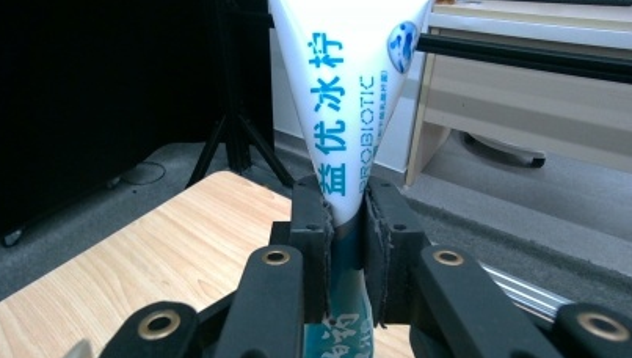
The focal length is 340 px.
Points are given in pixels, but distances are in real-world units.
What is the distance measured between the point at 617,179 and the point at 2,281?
252.0 centimetres

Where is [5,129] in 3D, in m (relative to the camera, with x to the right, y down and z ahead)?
(-1.029, -0.164, 1.108)

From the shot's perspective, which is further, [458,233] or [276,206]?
[458,233]

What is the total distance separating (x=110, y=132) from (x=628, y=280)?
1.975 meters

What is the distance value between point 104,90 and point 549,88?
1.583 m

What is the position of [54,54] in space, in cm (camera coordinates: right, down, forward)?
(-88.9, -42.3, 113.9)

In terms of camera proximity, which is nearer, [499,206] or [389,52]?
[389,52]

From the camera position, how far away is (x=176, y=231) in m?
0.472

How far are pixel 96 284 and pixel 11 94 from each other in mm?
1080

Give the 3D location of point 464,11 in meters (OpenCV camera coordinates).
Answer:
(0.476, -0.534, 1.094)

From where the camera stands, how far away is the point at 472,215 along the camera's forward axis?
4.512 feet

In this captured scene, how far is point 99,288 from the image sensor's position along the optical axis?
1.297ft

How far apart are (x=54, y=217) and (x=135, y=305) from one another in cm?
138.2

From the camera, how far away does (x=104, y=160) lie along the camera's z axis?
4.677 ft

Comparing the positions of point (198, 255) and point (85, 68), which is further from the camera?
point (85, 68)

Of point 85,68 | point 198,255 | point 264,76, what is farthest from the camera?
point 264,76

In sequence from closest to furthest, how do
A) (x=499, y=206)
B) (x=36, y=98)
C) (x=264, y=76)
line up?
(x=36, y=98) → (x=499, y=206) → (x=264, y=76)

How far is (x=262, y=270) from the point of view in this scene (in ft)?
0.216

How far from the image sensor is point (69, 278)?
407 mm

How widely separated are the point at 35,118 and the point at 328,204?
1.468 metres

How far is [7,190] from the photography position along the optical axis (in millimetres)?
1179

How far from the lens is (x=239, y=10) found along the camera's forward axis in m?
1.180

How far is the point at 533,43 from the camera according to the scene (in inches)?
38.78
